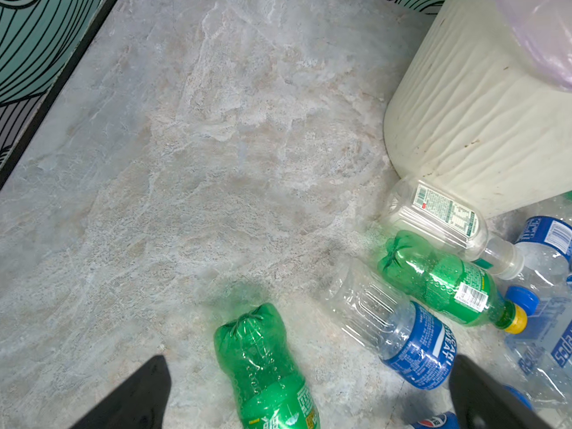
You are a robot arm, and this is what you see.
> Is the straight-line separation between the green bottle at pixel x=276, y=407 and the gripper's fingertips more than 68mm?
yes
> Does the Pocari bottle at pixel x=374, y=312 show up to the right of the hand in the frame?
yes
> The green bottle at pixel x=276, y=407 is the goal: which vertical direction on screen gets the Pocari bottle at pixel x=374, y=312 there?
down
